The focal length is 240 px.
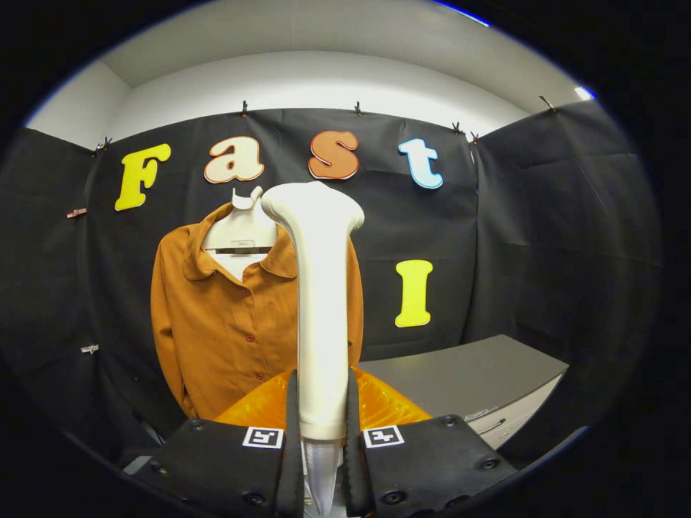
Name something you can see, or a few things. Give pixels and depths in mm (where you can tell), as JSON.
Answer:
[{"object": "garment steamer", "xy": [318, 302], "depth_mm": 124}, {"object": "pale hanger", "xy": [240, 230]}, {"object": "shirt", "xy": [222, 324], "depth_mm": 385}, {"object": "grey tabletop", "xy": [471, 374], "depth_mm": 440}]

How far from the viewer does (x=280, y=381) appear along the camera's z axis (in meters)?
0.108

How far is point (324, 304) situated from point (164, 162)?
1.053m

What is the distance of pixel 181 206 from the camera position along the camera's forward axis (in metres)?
0.718

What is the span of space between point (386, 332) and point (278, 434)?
94.3cm

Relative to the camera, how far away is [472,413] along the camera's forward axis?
29.6cm

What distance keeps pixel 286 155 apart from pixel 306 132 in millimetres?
149

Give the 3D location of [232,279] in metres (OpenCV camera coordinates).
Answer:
(-0.195, 0.039, 0.372)

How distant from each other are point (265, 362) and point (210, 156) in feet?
2.882

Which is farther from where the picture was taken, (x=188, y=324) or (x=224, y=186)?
(x=224, y=186)

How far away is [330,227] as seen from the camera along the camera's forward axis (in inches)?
5.57

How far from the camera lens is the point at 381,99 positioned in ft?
3.048

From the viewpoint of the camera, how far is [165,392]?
2.166ft

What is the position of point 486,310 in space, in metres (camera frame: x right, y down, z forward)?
(0.695, 0.276, 0.981)

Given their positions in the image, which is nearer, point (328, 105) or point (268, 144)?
point (268, 144)

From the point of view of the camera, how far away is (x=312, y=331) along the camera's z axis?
0.389 ft

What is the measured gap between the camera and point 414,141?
0.929m

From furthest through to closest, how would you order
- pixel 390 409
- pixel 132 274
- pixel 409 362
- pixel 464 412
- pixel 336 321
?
pixel 132 274, pixel 409 362, pixel 464 412, pixel 336 321, pixel 390 409
